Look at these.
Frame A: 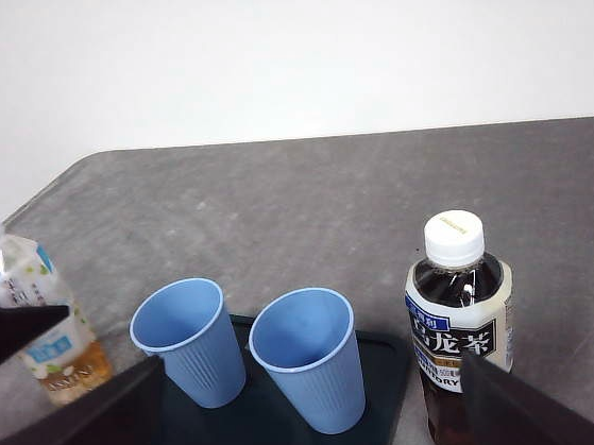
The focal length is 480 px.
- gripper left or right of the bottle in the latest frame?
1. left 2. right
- 1.
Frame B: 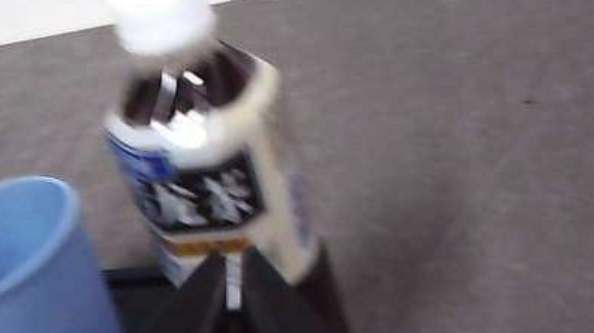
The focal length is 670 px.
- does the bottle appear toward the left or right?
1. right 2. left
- 2.
